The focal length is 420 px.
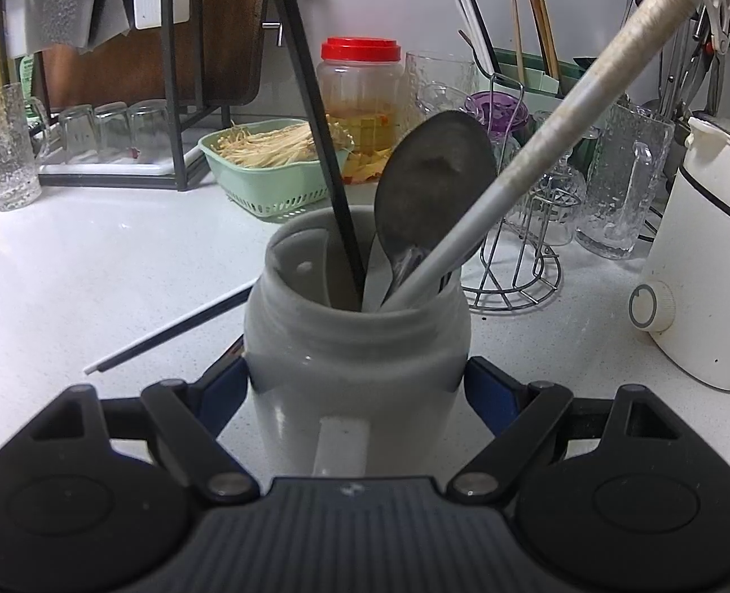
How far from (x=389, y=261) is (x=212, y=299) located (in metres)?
0.22

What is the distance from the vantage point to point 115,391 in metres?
0.22

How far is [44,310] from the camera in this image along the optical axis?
26.3cm

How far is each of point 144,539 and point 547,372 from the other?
0.27 m

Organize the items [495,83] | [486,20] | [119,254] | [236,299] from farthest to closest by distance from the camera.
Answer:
[486,20], [495,83], [119,254], [236,299]

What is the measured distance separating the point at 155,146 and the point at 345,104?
0.791 ft

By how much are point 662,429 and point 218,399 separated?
10.3cm

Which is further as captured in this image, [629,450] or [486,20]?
[486,20]

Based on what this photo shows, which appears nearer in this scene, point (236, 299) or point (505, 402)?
point (505, 402)

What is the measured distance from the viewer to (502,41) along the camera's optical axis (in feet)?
1.41

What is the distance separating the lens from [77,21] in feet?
1.04

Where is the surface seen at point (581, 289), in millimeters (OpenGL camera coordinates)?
(194, 3, -339)

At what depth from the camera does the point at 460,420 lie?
0.23 m

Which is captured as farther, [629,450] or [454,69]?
[454,69]

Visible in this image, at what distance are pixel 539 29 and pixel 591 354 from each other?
0.34 meters

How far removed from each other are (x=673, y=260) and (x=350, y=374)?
11.33 inches

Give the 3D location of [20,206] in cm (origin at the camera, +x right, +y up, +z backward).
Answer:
(-43.7, 10.4, -38.7)

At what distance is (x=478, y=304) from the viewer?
314 mm

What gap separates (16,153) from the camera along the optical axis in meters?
0.36

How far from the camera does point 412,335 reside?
0.10 meters

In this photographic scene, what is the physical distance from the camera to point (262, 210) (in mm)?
377

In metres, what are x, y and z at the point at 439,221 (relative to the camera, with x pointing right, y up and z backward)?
(0.019, 0.019, -0.105)

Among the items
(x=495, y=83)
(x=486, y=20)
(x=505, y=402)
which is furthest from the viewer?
(x=486, y=20)
